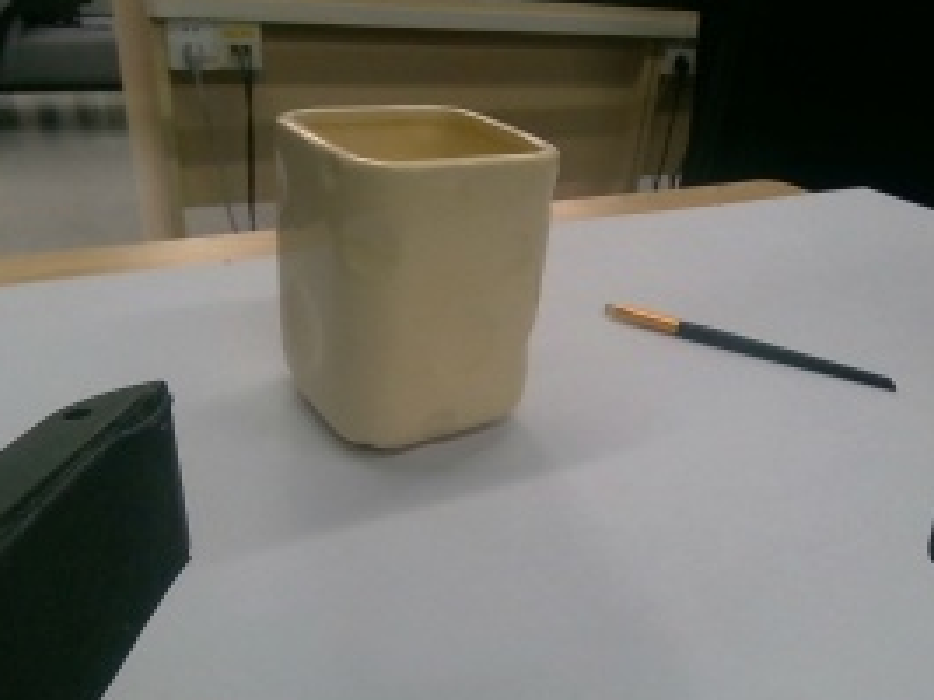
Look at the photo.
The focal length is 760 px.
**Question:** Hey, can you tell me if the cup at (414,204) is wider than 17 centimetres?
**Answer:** Nope

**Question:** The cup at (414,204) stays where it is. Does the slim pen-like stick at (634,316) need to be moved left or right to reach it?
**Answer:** Left

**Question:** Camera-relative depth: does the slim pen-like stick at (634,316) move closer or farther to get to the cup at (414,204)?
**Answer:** Closer

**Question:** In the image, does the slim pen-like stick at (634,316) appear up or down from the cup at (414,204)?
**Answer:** Down

